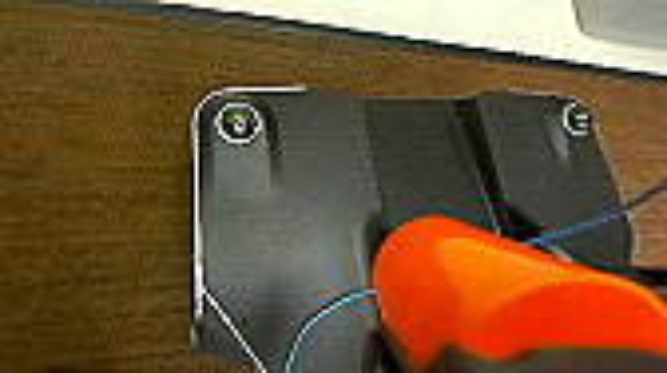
Point (264, 17) lies at roughly seven hundred eighty-seven millimetres from the camera.
Measured in 3D, the distance from point (355, 168) to the orange bowl seen at (498, 291) is three hundred sixty-two millimetres.
From the look of it, the orange bowl seen at (498, 291) is one hundred twenty millimetres from the camera.
The distance between the lens and point (339, 208) is four hundred fifty-four millimetres.
Straight-line distance, point (434, 335) to point (581, 184): five hundred seventy-one millimetres.
